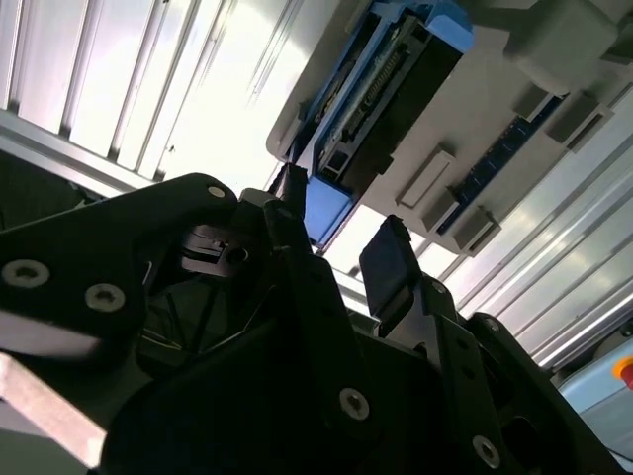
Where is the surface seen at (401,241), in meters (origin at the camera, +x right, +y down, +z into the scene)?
(0.031, 0.003, 0.142)

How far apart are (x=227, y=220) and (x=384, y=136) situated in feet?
0.26

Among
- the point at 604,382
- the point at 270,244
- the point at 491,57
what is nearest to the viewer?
the point at 270,244

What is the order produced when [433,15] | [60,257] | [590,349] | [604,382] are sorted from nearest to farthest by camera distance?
[60,257] → [433,15] → [604,382] → [590,349]

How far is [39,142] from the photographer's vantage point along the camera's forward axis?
31.9 cm

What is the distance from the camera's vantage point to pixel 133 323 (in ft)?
0.21

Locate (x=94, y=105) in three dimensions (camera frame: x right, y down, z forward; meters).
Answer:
(-0.173, -0.101, 0.304)

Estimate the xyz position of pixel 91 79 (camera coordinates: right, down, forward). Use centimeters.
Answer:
(-16.9, -11.7, 29.4)

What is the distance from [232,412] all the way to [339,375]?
0.063 ft

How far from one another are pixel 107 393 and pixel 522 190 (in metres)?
0.35

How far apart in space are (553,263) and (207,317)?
117.3 centimetres

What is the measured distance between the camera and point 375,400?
68 millimetres

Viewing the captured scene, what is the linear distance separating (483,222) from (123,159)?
0.31m

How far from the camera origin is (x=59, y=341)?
0.198 feet

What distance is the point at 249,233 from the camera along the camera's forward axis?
10.9cm

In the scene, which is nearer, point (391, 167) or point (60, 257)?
point (60, 257)

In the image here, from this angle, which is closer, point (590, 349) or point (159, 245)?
point (159, 245)

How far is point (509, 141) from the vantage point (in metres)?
0.29

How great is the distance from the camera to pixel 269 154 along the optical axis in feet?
1.06

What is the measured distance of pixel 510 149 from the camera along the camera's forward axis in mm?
287

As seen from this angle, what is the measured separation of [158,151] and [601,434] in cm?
58.4

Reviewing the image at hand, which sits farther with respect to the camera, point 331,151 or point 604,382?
point 604,382

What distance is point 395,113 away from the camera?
0.15m
